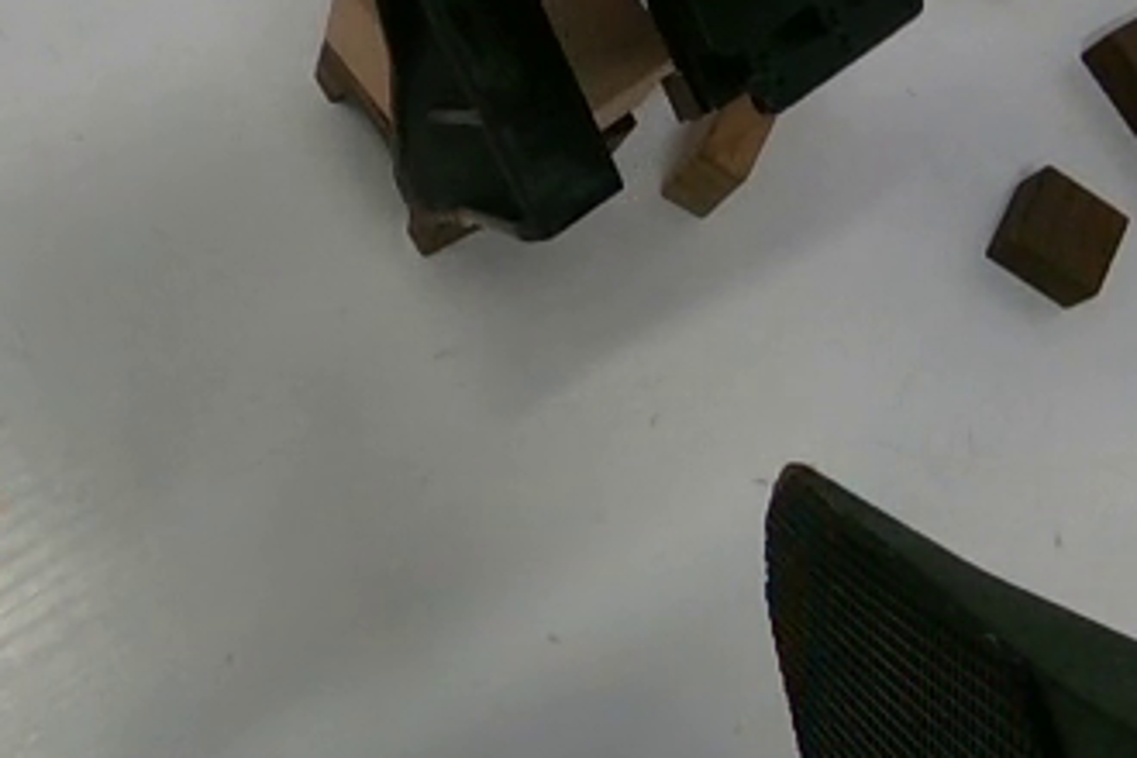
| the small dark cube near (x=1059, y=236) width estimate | 32 mm |
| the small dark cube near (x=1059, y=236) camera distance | 385 mm |
